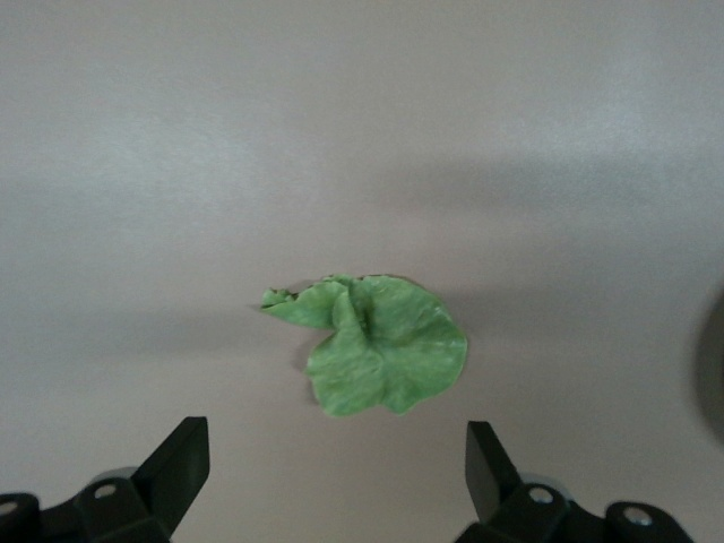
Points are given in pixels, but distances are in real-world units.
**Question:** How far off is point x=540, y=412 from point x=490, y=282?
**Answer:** 0.11 m

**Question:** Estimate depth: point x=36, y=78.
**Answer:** 0.28 m

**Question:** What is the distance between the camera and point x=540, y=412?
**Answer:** 0.34 m

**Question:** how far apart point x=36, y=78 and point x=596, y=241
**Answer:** 0.39 m

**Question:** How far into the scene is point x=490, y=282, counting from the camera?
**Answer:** 0.31 m

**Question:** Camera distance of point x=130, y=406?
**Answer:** 0.33 m

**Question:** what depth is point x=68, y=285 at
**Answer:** 0.31 m

